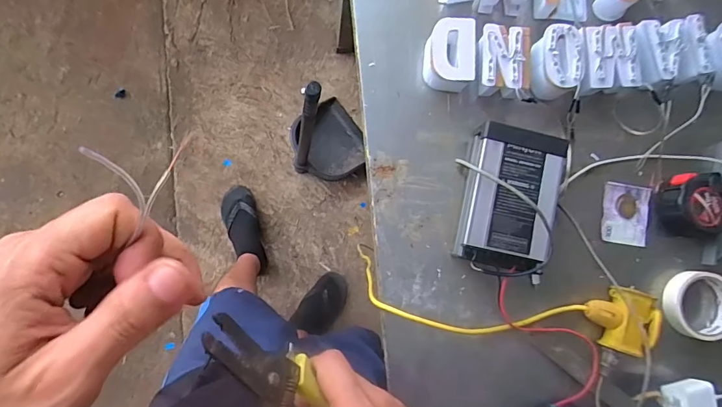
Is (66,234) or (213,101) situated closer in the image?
(66,234)

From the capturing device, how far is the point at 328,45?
1.388m

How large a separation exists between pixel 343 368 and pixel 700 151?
67.5 cm

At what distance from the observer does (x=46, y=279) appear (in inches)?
6.37

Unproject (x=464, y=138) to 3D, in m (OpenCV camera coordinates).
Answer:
(0.144, -0.090, 0.589)

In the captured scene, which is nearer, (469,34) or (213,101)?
(469,34)

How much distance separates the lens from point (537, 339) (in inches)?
22.37

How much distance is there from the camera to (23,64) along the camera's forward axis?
1327 mm

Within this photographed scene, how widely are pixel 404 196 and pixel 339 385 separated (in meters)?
0.336

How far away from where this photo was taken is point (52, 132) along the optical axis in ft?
4.298

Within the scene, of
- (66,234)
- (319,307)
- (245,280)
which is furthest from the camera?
(319,307)

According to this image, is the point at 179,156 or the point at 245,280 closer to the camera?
the point at 245,280

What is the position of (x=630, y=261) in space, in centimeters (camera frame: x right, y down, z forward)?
(38.9, 8.4, 61.2)

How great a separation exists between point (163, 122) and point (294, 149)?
0.413m

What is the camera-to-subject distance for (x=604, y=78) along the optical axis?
572 millimetres

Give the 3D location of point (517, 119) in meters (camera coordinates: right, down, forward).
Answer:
(0.227, -0.122, 0.615)

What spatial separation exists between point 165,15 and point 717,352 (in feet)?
5.204

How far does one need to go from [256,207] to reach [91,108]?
0.593m

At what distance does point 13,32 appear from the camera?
4.387ft

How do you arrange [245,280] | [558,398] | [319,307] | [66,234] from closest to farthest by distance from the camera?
[66,234], [558,398], [245,280], [319,307]

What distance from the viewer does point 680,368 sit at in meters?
0.588

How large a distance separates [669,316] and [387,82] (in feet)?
1.687

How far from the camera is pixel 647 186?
619mm
